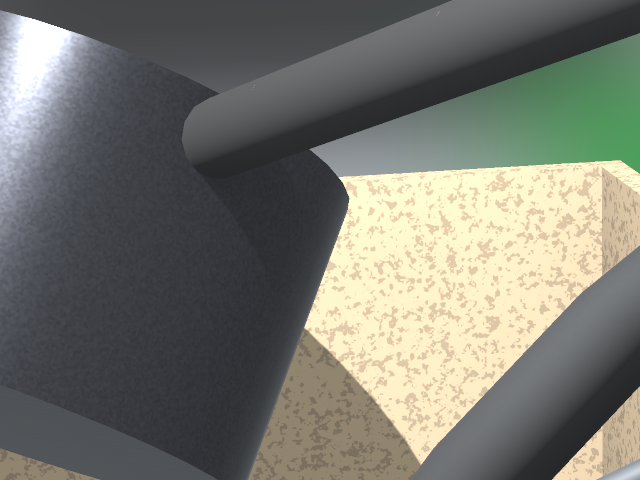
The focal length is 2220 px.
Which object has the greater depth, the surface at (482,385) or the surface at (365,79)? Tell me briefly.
I'd go with the surface at (482,385).
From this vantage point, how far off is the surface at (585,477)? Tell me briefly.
The surface at (585,477) sits about 80.4 cm away.
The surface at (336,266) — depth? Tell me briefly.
77.3 cm.
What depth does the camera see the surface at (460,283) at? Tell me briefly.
It's about 78.1 cm away.
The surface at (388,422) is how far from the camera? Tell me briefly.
Close to 78.9 cm.
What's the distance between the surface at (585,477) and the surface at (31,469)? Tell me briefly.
My estimate is 19.9 cm.
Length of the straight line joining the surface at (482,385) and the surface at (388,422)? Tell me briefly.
My estimate is 3.6 cm.
